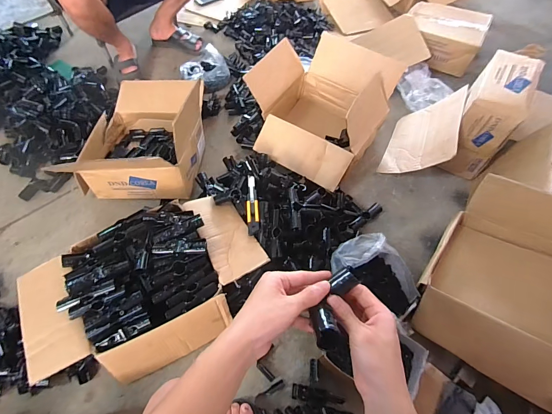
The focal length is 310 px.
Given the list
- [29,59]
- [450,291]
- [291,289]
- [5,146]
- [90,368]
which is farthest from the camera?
[29,59]

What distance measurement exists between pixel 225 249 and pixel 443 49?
1303 mm

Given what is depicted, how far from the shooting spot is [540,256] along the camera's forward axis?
85.6cm

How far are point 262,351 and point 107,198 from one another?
0.828m

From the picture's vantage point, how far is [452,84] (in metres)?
1.448

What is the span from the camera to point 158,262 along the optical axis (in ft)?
2.396

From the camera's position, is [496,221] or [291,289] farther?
[496,221]

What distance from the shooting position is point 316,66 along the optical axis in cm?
115.3

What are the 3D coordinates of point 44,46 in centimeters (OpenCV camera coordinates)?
(-108.2, -74.7, 137.8)

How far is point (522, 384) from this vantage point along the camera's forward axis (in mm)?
702

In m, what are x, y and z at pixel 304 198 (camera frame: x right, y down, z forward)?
(0.078, -0.023, 0.890)

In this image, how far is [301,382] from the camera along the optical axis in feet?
2.533

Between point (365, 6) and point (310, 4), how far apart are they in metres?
0.293

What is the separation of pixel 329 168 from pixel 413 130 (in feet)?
1.297

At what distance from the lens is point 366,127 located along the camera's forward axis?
40.60 inches

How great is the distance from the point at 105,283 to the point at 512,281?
1.004m

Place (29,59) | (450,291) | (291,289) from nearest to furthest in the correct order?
(291,289)
(450,291)
(29,59)

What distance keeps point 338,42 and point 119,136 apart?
2.729ft

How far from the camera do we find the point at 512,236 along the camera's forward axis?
2.951 ft

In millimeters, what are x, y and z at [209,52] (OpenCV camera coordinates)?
(-273, -629, 1252)

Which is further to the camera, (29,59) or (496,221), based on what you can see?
(29,59)

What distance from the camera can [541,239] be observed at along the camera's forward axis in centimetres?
86.2
